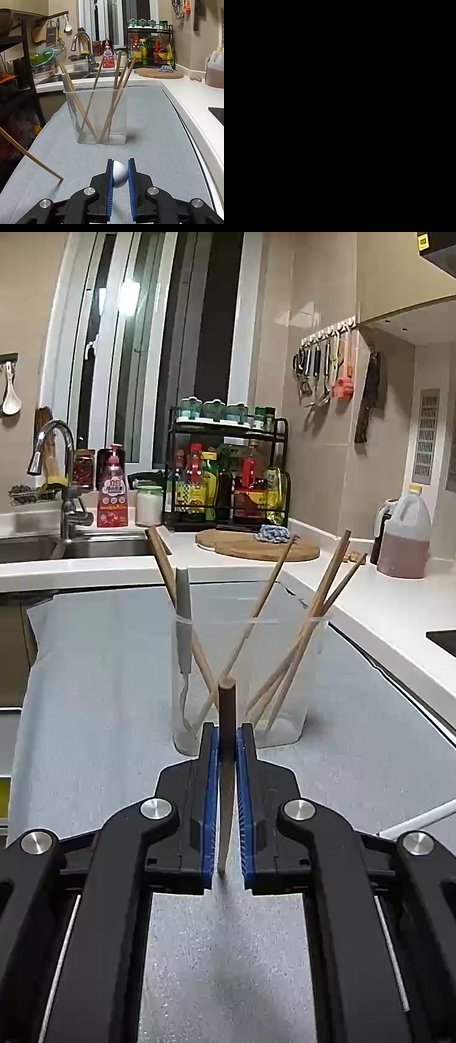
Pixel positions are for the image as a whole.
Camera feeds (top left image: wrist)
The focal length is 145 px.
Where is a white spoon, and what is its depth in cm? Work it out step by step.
Position in the image: (120, 174)
Edge pixels: (119, 162), (121, 186)
Apparent span = sqrt((121 - 119)**2 + (186 - 162)**2) = 24 px
Actual span ~ 2.0 cm
Distance from the camera = focal length * actual span / apparent span = 145 * 2.0 / 24 = 12.1 cm
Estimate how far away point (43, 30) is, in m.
1.053
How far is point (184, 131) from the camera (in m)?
0.408
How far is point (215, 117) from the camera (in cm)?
37.9
